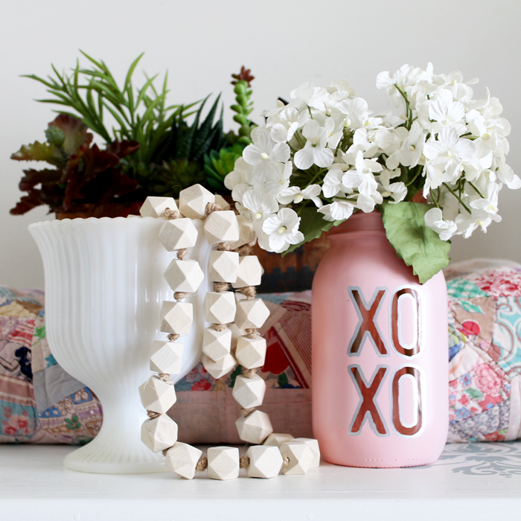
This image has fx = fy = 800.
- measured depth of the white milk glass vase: 52.7 centimetres.
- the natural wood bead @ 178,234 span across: 2.4 centimetres.
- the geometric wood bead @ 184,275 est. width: 2.5 centimetres.
